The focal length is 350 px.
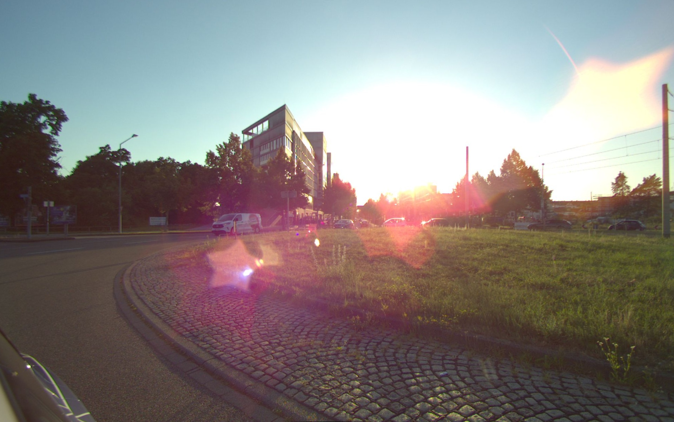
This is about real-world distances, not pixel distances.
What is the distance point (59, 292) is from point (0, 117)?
52744 millimetres

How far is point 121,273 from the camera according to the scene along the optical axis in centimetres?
931

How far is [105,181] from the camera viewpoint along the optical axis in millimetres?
61034

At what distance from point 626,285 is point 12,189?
2134 inches

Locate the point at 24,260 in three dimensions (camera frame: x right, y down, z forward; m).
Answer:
(-11.56, 1.83, 13.16)

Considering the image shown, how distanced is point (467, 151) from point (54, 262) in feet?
115

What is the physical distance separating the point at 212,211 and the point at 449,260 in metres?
41.8

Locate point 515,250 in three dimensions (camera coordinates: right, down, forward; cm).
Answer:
(580, 126, 1106)

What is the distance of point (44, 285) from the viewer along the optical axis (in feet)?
25.3

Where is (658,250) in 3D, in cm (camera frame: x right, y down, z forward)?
(969, 117, 1040)

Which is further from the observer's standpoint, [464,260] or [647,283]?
[464,260]

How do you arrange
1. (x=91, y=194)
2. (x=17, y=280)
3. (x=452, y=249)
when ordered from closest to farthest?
(x=17, y=280), (x=452, y=249), (x=91, y=194)

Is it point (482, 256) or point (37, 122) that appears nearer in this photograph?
point (482, 256)

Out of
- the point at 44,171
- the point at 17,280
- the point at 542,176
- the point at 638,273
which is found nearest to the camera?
the point at 638,273

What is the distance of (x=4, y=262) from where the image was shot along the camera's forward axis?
1240cm

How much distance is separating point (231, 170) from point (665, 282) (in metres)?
49.6

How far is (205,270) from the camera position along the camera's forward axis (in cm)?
882

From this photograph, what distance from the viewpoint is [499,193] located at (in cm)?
7018

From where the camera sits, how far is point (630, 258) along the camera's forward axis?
865cm

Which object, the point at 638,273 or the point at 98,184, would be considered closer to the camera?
the point at 638,273

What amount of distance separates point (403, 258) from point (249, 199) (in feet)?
135

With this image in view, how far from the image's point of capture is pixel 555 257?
9.39 m

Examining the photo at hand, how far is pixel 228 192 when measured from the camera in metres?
46.0
